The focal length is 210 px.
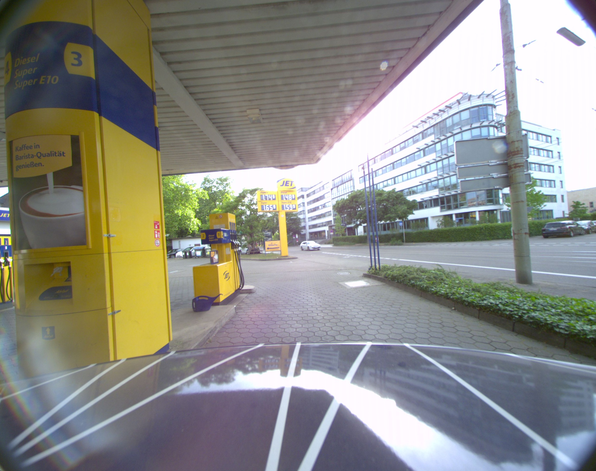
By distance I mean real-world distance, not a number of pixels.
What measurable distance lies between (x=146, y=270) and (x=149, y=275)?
8 centimetres

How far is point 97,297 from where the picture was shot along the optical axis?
1.88 m

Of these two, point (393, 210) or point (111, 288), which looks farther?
point (393, 210)

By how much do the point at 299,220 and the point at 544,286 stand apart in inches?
2527

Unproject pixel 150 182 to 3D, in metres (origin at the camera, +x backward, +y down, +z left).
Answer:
(-2.62, -0.69, 1.87)

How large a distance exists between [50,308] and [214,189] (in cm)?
6338

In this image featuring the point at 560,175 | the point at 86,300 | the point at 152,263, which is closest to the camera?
the point at 86,300

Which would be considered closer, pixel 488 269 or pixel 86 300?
pixel 86 300

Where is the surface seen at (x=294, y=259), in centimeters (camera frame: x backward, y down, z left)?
(-1909, 202, 40)

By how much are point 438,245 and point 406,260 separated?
490 inches

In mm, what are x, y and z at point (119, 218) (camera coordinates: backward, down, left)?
(-2171, -203, 1864)

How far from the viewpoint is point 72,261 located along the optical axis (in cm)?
179

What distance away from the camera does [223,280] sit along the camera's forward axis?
5.00 meters

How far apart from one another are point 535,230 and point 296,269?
30.3 m

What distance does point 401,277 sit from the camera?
251 inches

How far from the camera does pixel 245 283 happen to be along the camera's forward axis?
899 cm

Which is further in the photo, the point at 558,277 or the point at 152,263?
the point at 558,277

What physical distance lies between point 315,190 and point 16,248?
77.2 meters

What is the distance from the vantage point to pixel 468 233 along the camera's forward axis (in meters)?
24.9

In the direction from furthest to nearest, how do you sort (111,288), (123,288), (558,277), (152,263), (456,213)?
1. (456,213)
2. (558,277)
3. (152,263)
4. (123,288)
5. (111,288)

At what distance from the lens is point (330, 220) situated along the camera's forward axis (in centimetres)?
6834

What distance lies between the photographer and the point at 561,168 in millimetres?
45436

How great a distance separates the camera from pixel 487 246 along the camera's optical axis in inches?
743
